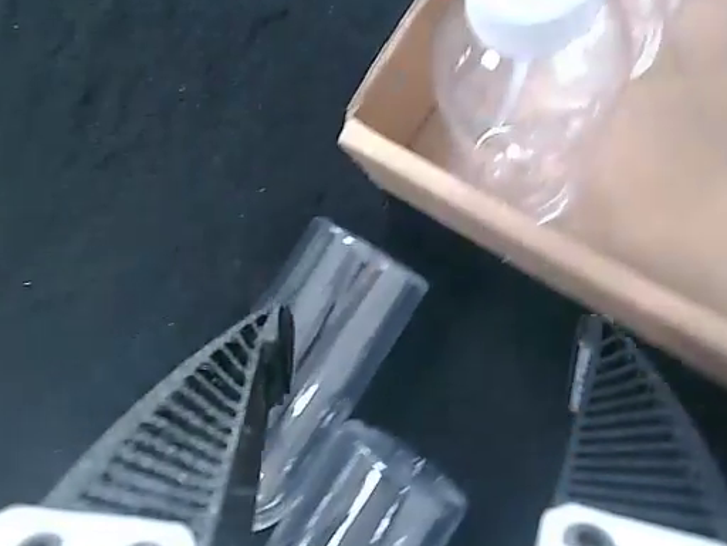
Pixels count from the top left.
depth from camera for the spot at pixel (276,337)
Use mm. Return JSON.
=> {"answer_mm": 116}
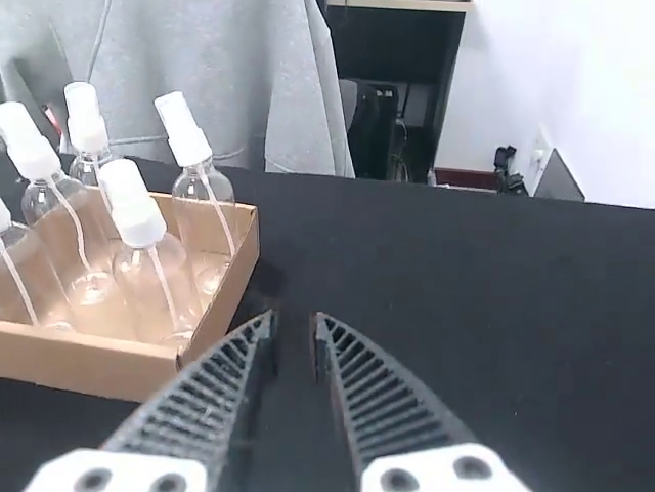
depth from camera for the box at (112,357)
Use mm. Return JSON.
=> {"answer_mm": 259}
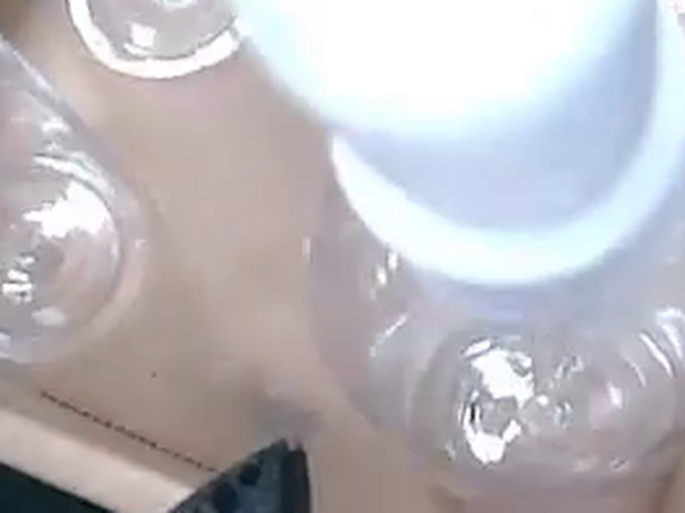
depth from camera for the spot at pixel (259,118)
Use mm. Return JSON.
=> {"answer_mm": 212}
